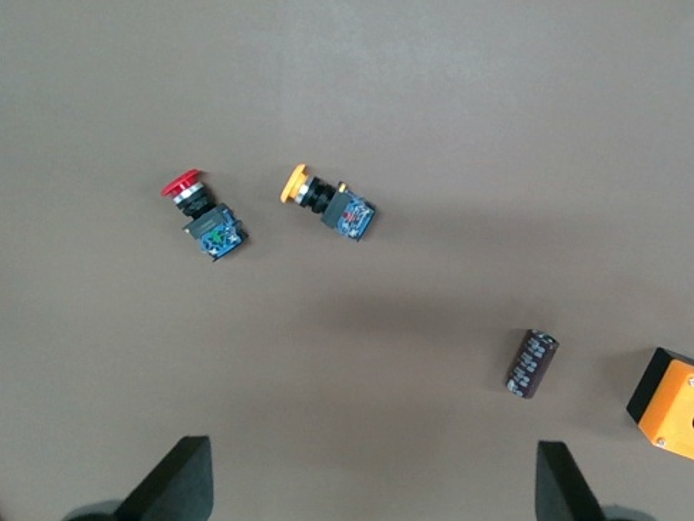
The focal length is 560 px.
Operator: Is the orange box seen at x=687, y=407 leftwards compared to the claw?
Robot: no
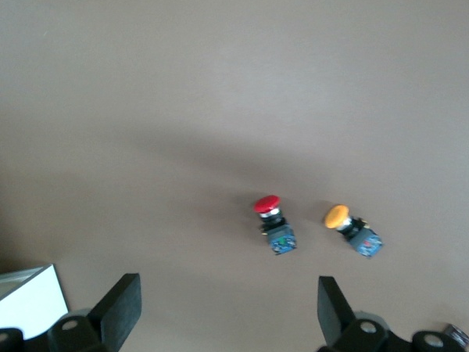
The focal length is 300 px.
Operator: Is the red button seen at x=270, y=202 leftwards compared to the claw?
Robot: no
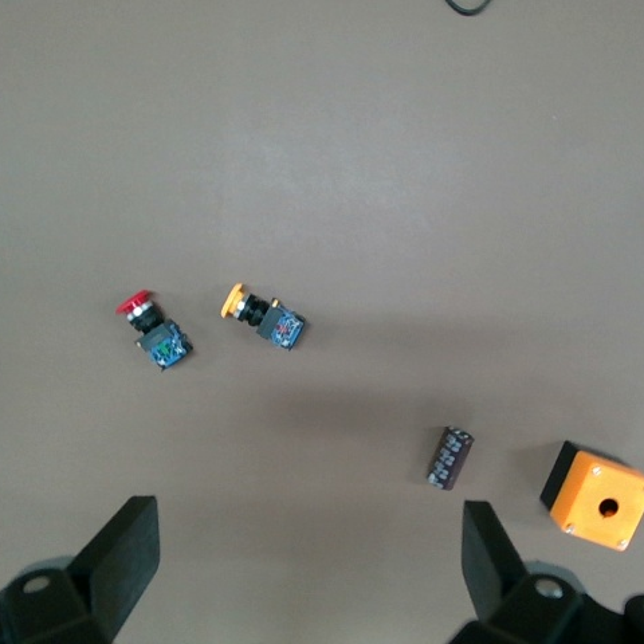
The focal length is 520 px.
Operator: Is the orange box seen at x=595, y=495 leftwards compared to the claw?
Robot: no
